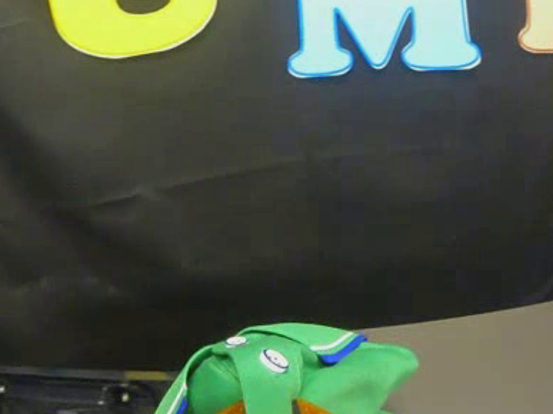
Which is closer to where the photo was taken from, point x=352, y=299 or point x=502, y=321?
Point x=502, y=321
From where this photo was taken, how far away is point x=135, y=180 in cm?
About 82.4 cm
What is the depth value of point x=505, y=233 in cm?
About 103.4 cm
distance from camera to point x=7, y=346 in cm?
About 87.3 cm
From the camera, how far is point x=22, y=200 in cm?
About 77.6 cm
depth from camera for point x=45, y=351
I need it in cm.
About 91.1 cm
